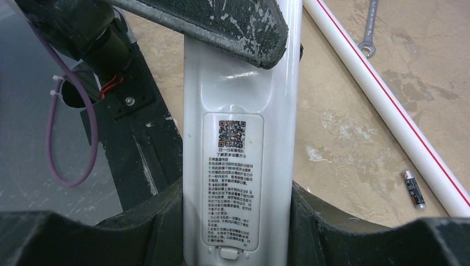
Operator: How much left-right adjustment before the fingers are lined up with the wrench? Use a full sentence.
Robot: The sideways correction needed to align the end effector with the wrench is 18.5 centimeters to the right.
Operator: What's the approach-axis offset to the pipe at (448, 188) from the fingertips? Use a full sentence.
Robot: To be level with the pipe, the gripper must still advance 4.6 centimeters.
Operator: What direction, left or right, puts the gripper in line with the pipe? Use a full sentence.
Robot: To bring the tool in line with the pipe, nudge it right.
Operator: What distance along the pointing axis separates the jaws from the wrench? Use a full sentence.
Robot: Along the tool axis, the wrench sits beyond the tool tip by 24.6 centimeters.
